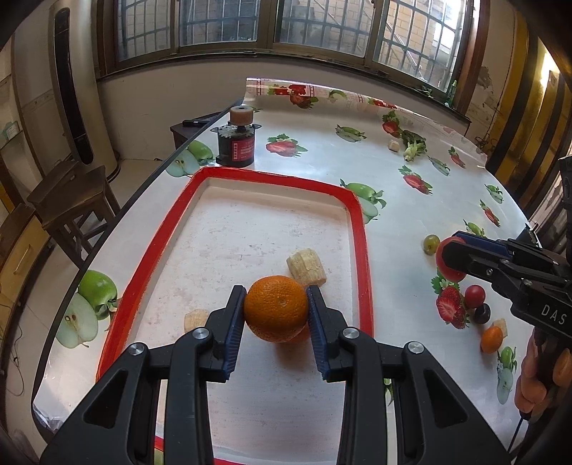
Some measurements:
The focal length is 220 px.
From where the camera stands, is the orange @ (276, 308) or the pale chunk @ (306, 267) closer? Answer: orange
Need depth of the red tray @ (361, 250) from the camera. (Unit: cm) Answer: 21.5
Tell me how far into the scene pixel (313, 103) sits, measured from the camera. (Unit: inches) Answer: 19.9
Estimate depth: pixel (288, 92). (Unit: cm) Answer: 43.3
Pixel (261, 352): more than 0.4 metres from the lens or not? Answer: no
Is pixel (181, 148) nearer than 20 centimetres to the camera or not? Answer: no
